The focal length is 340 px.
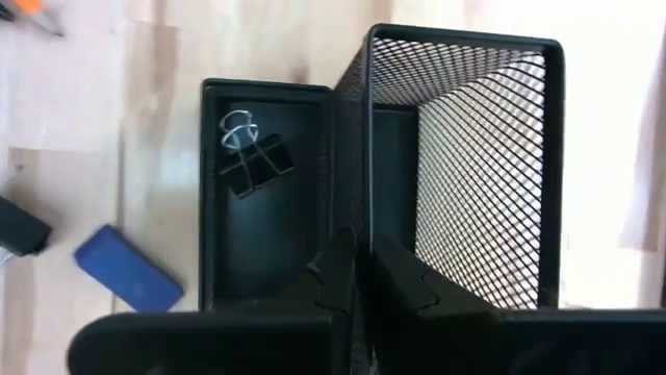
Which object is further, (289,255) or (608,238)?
(608,238)

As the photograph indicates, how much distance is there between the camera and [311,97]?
0.173m

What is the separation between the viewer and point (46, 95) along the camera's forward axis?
15.1cm

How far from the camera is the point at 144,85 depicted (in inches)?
6.30

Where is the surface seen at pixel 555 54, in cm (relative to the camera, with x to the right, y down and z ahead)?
(6.7, -3.9, 10.0)

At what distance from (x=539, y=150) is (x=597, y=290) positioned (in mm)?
189

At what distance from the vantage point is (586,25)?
0.721 ft

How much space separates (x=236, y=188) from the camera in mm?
169

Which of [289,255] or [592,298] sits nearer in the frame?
[289,255]

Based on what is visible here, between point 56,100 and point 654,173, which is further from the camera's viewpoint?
point 654,173

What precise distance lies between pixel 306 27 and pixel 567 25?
0.563 feet

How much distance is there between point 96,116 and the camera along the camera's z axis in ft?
0.511

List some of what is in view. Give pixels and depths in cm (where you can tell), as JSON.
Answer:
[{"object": "binder clip", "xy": [254, 156], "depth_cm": 17.0}, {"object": "mesh wall", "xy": [349, 221]}]

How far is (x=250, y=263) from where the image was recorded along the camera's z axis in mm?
174

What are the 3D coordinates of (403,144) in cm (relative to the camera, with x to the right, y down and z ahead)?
(3.9, -2.3, 18.4)

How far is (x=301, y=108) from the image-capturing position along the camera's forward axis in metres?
0.176

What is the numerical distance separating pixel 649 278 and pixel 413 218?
0.666 ft

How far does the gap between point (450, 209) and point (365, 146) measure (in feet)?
0.274
